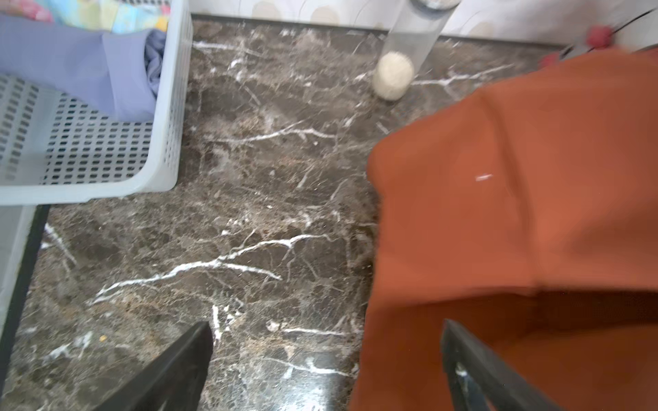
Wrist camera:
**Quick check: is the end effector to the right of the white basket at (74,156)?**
Yes

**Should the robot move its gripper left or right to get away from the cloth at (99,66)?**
right

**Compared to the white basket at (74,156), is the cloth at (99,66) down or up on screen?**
up

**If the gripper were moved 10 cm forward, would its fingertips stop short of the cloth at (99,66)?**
Yes

